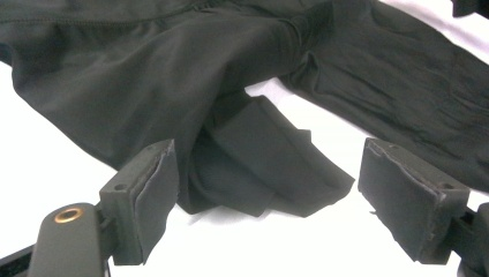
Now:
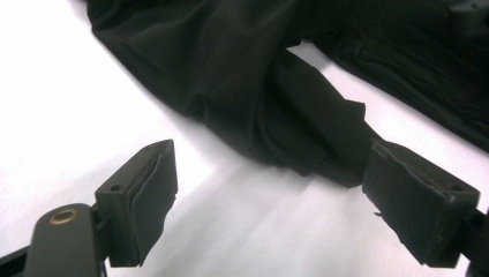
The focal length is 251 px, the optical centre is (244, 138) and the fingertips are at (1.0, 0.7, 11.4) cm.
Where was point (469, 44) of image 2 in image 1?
[421, 65]
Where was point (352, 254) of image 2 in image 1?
out of view
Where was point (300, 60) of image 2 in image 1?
[253, 99]
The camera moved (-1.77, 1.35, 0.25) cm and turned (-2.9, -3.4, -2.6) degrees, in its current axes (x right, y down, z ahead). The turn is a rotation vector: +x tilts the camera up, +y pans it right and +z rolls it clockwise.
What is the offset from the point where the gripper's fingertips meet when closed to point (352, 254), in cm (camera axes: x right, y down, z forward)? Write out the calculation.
Same point in image 1: out of view, so can't triangulate
Depth by eye ≈ 13.1 cm
Right of the camera = (x - centre x) * depth / focal length = (352 - 244) * 13.1 / 251 = 5.6 cm
Down from the camera = (y - centre y) * depth / focal length = (254 - 138) * 13.1 / 251 = 6.1 cm
From the fingertips = (right, down, depth) - fingertips = (5.6, 6.1, 13.1) - (1.0, 0.7, 11.4) = (4.6, 5.4, 1.7) cm
Between the fingers? no
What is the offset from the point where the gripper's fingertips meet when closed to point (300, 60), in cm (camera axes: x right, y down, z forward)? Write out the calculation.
Same point in image 1: (253, 99)
Lens distortion: small
With the camera's turn undone = (253, 99) rotated by (2.9, 3.4, 2.6) degrees = (270, 86)
Disparity in x = 270 - 300 = -30 px
Pixels from centre = 270 - 244 = 26 px
Depth = (focal length * move right - pixels from centre * move ahead) / disparity = (251 * (-1.77) - 26 * 0.25) / (-30) = (-444.27 - 6.5) / (-30) = -450.77 / (-30) = 15.0 cm
Right of the camera = (x - centre x) * depth / focal length = (300 - 244) * 15.0 / 251 = 3.3 cm
Down from the camera = (y - centre y) * depth / focal length = (60 - 138) * 15.0 / 251 = -4.7 cm
From the fingertips = (right, down, depth) - fingertips = (3.3, -4.7, 15.0) - (1.0, 0.7, 11.4) = (2.3, -5.4, 3.6) cm
Between the fingers? no
